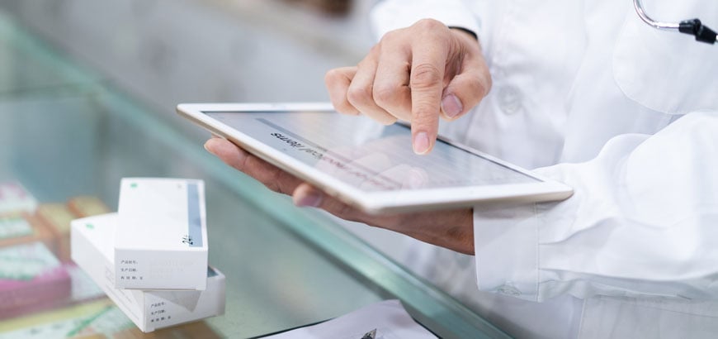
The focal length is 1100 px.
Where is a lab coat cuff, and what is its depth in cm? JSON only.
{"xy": [507, 250], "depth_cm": 70.9}
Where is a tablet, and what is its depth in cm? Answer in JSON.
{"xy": [368, 159], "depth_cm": 71.6}
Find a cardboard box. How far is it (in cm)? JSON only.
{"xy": [138, 299], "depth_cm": 73.7}
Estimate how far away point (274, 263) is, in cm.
87.0
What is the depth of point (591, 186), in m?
0.696
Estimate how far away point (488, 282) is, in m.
0.724
